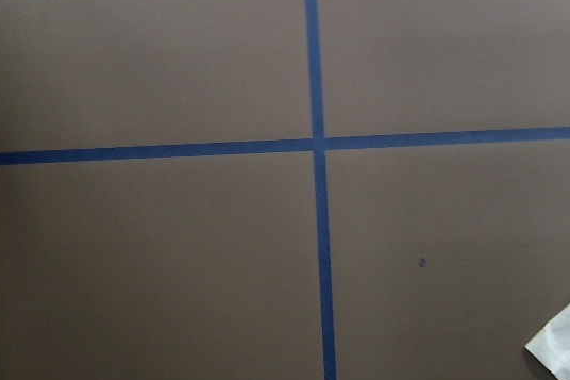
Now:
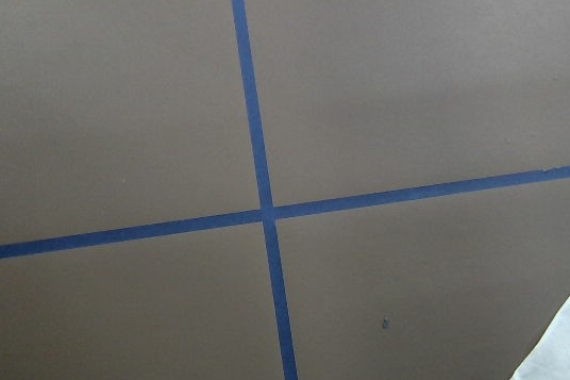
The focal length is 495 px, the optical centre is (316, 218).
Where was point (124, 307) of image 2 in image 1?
[178, 218]
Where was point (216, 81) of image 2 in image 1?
[280, 6]
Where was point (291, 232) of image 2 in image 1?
[340, 164]
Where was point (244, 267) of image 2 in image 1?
[291, 193]
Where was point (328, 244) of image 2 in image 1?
[374, 179]
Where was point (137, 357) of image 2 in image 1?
[186, 265]
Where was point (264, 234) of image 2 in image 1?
[313, 163]
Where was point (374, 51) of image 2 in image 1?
out of view
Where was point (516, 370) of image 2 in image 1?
[548, 323]
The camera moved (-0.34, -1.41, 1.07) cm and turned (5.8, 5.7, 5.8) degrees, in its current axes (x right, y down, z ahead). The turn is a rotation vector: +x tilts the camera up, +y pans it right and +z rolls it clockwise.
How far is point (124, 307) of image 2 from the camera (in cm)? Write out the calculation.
Match in image 1: (178, 218)
Lens distortion: small
Without the rotation = (178, 218) rotated by (-5.8, -5.7, -5.8) degrees = (125, 286)
Disparity in y = 286 - 307 = -21 px
Pixels from centre = 286 - 218 = 68 px
Depth = (focal length · move down - pixels from centre · move ahead) / disparity = (495 · (-1.41) - 68 · 1.07) / (-21) = (-697.95 - 72.76) / (-21) = -770.71 / (-21) = 36.7 cm
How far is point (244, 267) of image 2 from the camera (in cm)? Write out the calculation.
Match in image 1: (291, 193)
Lens distortion: small
Without the rotation = (291, 193) rotated by (-5.8, -5.7, -5.8) degrees = (241, 248)
Disparity in y = 248 - 267 = -19 px
Pixels from centre = 248 - 218 = 30 px
Depth = (focal length · move down - pixels from centre · move ahead) / disparity = (495 · (-1.41) - 30 · 1.07) / (-19) = (-697.95 - 32.1) / (-19) = -730.05 / (-19) = 38.4 cm
